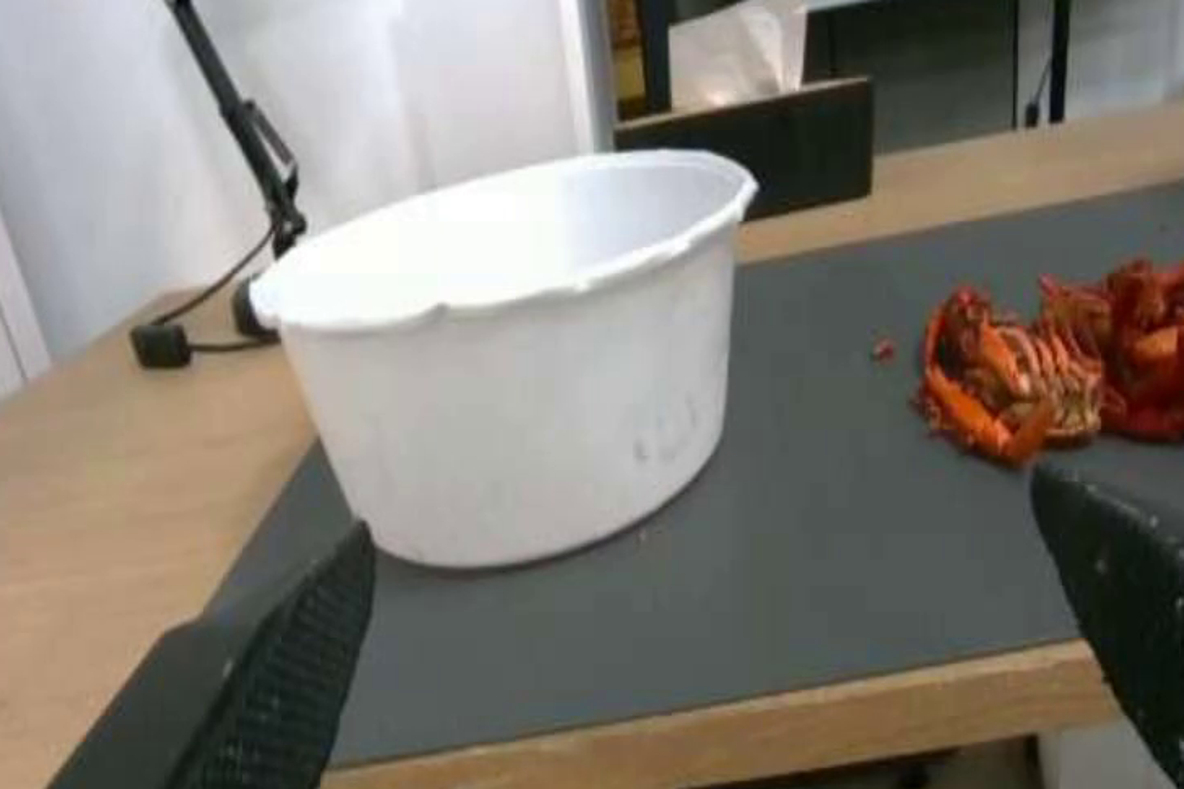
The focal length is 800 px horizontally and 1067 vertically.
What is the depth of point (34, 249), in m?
0.851
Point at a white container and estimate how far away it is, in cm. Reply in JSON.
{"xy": [504, 339], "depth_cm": 29.2}
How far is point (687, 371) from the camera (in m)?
0.343
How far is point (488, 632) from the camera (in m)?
0.316
